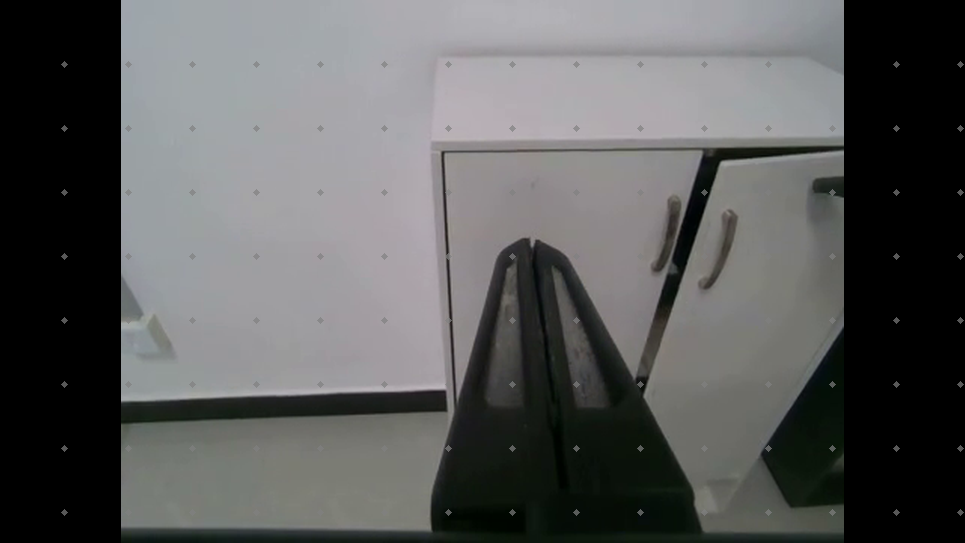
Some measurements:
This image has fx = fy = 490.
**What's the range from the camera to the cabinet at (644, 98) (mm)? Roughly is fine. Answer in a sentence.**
It's 529 mm away.

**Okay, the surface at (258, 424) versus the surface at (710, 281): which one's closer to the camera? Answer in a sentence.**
I'd say the surface at (710, 281).

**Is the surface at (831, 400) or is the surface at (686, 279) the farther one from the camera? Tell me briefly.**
Looks like the surface at (831, 400).

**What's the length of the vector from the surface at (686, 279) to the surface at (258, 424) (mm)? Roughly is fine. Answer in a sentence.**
They're about 961 mm apart.

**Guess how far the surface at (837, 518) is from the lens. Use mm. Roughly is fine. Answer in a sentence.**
I'd say 964 mm.

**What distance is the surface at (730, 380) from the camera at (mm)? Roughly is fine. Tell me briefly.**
Depth: 687 mm.

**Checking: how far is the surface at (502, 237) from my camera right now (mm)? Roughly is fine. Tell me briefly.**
Roughly 499 mm from the viewpoint.

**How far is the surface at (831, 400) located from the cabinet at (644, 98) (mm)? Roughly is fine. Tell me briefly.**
Estimated: 644 mm.

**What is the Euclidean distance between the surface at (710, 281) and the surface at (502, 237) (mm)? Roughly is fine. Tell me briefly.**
Roughly 251 mm.

